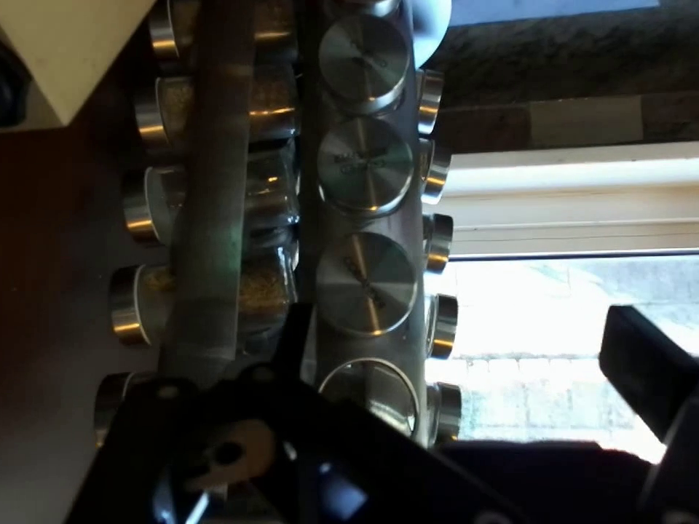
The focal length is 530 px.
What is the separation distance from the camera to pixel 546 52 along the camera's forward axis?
1.443 feet

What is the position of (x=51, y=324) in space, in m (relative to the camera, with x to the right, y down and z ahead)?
(-0.169, 0.036, 0.306)

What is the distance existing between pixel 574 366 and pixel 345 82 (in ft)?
1.33

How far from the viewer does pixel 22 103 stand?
0.469 feet

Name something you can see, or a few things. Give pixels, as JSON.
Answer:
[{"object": "rack", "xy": [308, 183]}]

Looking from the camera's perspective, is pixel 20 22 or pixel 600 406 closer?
pixel 20 22

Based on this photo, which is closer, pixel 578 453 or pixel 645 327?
pixel 578 453

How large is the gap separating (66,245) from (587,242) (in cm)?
43.8

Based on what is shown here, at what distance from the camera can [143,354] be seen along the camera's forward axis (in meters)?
0.39

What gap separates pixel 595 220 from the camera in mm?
499

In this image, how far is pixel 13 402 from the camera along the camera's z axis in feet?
0.91

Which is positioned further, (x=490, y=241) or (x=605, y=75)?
(x=490, y=241)

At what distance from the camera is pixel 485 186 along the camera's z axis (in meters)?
0.50

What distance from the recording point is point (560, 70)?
459mm

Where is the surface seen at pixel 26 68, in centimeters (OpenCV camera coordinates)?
(-8.2, -4.9, 13.8)

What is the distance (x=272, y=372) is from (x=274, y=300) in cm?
15.6

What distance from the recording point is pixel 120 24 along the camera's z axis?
178 mm

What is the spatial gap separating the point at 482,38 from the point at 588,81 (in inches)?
4.48
